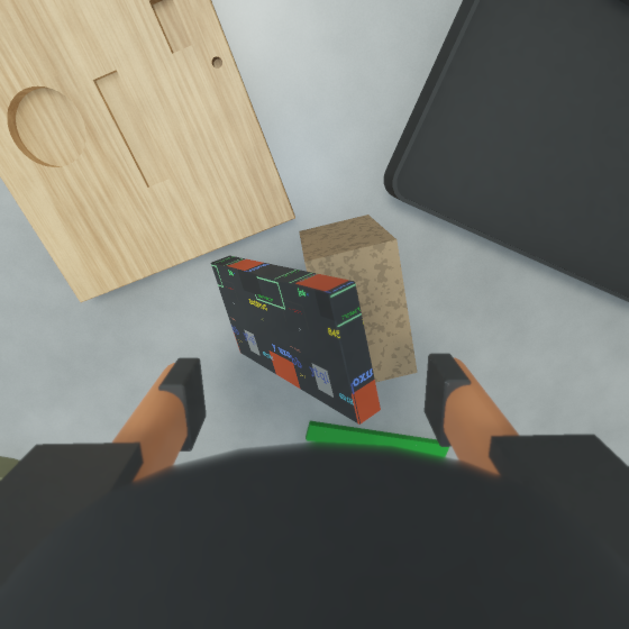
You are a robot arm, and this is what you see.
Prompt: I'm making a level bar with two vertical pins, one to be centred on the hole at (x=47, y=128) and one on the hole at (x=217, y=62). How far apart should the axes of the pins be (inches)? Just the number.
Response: 3.4

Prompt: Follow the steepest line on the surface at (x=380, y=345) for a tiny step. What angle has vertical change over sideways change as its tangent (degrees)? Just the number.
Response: 0

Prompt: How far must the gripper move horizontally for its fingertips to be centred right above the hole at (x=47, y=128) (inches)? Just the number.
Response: 5.6

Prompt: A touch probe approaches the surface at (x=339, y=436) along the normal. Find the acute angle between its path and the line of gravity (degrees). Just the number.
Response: 1

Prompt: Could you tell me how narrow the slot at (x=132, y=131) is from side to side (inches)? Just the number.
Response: 0.5

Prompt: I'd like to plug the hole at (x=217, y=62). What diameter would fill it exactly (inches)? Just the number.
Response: 0.2

